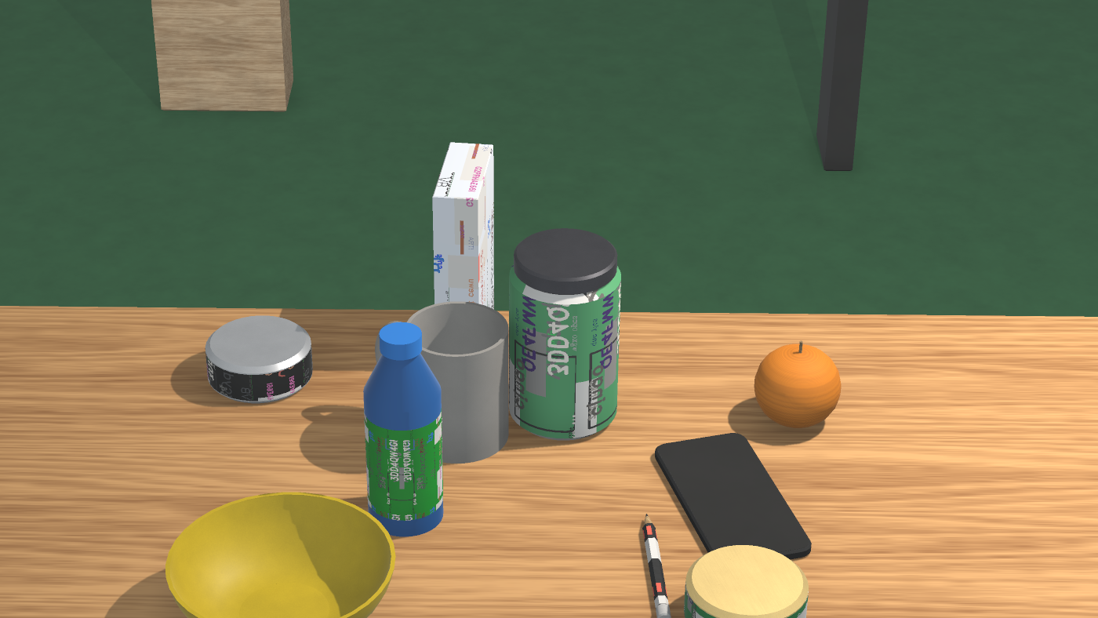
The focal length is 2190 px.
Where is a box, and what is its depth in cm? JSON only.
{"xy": [464, 226], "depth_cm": 172.1}
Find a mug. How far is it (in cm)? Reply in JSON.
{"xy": [467, 376], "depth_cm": 164.2}
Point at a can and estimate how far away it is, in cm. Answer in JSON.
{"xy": [745, 585], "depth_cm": 150.5}
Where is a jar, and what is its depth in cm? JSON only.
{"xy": [564, 333], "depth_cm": 165.1}
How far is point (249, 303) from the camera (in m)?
3.664
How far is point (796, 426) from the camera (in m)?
1.710
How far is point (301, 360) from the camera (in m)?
1.749
